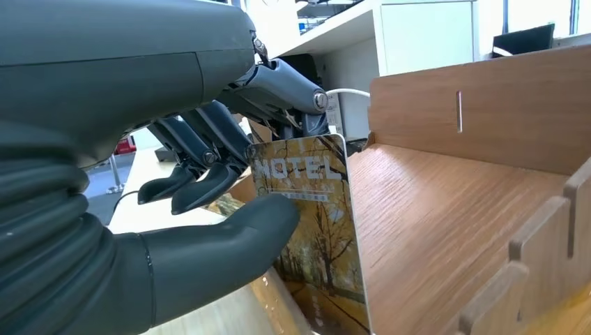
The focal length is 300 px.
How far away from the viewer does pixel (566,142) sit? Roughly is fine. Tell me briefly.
Around 15 centimetres.

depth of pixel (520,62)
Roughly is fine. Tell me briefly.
Looks like 16 centimetres.

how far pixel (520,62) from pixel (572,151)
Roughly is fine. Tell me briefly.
It comes to 5 centimetres.

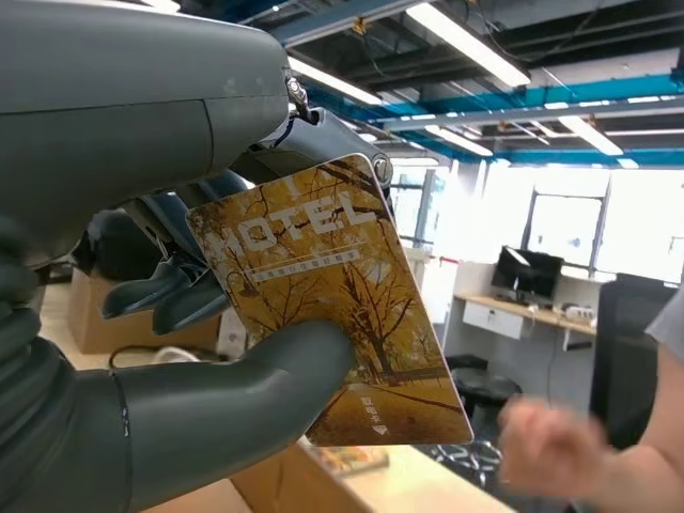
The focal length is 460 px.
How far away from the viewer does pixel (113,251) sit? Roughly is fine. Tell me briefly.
Around 69 centimetres.

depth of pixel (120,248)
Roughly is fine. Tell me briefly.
Looks like 69 centimetres.

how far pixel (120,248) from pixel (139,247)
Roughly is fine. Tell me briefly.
It comes to 3 centimetres.

